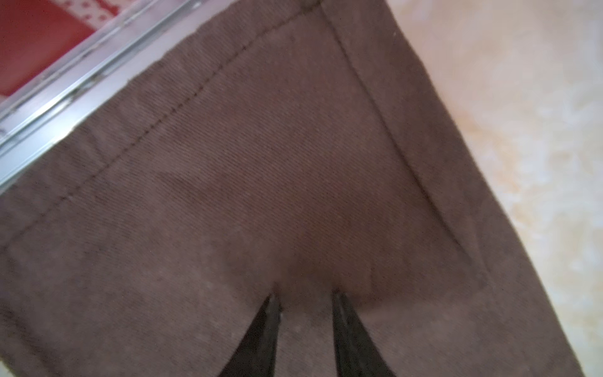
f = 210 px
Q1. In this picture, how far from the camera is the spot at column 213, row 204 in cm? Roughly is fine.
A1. 10

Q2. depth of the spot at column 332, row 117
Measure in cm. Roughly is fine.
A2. 10

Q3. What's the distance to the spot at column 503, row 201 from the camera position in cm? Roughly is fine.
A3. 10

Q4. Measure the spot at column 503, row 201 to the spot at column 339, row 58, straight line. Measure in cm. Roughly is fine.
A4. 10

